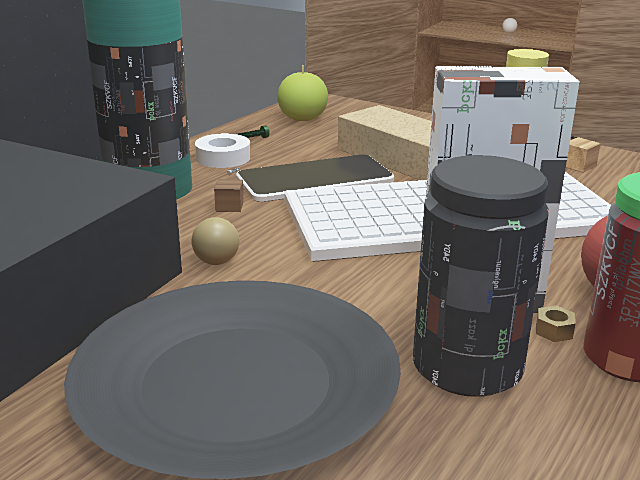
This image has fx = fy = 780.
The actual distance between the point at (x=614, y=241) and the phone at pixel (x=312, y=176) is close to 38.8cm.
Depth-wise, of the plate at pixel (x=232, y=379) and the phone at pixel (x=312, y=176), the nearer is the plate.
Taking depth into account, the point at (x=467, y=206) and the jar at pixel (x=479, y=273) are 4.1cm apart.
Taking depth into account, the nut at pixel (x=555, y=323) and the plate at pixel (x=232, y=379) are 23.2cm apart.
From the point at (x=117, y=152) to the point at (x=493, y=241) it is 42.9cm.
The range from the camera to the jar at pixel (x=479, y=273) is 45.4cm.
